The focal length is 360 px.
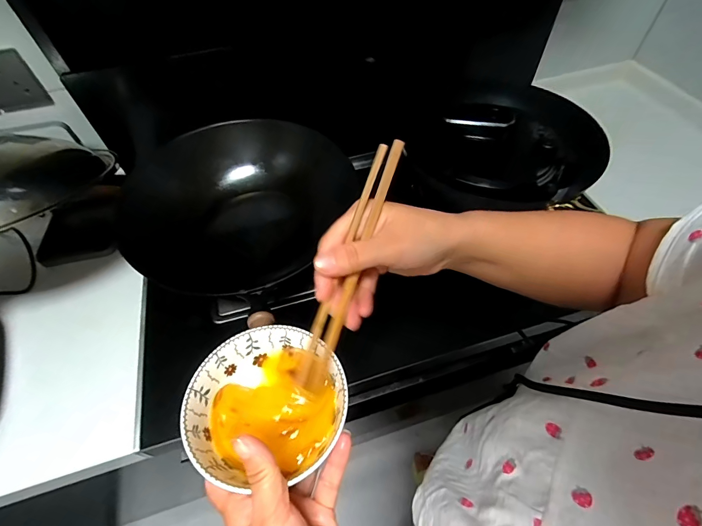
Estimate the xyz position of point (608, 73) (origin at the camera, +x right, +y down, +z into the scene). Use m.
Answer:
(0.668, -0.493, 0.924)

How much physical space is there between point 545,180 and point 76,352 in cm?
81.7

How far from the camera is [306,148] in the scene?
60.5 centimetres

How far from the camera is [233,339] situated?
0.28 meters

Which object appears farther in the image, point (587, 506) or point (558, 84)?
point (558, 84)

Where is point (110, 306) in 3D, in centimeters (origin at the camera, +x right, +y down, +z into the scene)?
(-41.7, 7.6, 61.6)

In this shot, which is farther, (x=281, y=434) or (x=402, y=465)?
(x=402, y=465)

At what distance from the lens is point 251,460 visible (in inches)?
8.36

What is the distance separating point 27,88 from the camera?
2.098ft

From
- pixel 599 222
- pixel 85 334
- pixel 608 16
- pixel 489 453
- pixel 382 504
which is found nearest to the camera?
pixel 489 453

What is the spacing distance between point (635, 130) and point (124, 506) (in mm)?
1747

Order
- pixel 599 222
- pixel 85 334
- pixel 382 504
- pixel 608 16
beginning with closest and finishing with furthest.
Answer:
1. pixel 599 222
2. pixel 85 334
3. pixel 608 16
4. pixel 382 504

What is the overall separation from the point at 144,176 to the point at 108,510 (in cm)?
104.5

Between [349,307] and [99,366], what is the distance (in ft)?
1.72

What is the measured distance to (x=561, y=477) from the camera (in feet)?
0.66

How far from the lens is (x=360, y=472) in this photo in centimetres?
118.1

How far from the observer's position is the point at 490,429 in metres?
0.27

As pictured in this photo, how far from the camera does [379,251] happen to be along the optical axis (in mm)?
242

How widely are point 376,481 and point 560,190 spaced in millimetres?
1053

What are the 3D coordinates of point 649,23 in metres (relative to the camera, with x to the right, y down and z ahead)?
(0.786, -0.632, 0.938)

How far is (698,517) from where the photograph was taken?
134 mm

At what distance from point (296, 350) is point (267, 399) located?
44 mm

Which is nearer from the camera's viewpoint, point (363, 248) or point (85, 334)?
point (363, 248)
